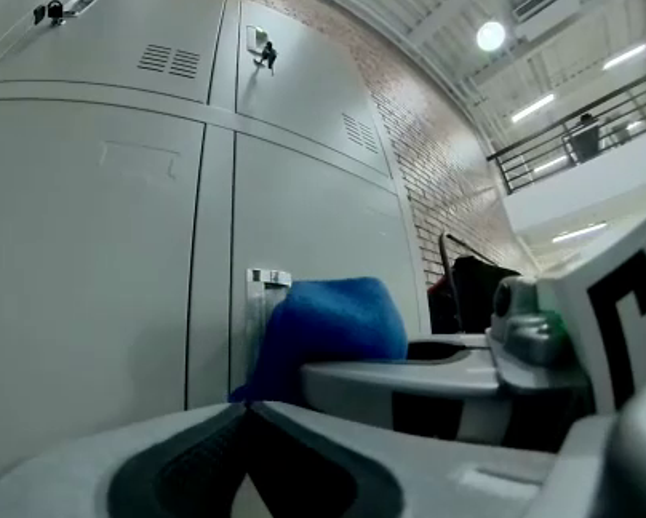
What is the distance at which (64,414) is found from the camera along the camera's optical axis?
0.071m

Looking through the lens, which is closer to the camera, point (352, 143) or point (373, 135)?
point (352, 143)

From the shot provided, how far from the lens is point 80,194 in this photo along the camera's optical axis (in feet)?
0.383

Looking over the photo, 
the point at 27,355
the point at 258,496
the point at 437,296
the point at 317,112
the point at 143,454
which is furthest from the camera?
the point at 437,296

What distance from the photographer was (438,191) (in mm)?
1788

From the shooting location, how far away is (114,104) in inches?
5.93

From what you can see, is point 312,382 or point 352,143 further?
point 352,143

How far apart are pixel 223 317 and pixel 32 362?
0.137 meters

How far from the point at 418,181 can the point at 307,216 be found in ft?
5.049

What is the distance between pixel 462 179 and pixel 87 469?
2.955m

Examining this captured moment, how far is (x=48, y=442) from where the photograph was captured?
0.187 feet

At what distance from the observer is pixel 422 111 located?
242.7cm

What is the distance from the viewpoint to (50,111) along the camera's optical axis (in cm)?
10.9

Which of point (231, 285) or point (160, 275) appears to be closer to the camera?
point (160, 275)

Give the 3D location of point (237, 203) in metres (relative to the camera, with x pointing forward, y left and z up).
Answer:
(0.201, 0.072, 0.050)

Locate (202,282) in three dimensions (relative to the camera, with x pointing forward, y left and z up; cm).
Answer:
(16.0, 8.7, -1.6)

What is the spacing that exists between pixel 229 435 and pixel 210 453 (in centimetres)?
1.4

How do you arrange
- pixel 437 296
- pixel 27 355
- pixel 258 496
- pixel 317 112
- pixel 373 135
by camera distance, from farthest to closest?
pixel 437 296 > pixel 373 135 > pixel 317 112 > pixel 258 496 > pixel 27 355

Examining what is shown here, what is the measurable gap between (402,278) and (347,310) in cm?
20.8

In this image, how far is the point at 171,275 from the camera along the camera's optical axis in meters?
0.147

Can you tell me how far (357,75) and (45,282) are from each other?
2.101 ft

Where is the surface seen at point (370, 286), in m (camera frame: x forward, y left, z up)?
(0.161, -0.031, -0.018)

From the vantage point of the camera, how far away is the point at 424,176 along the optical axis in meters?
1.687
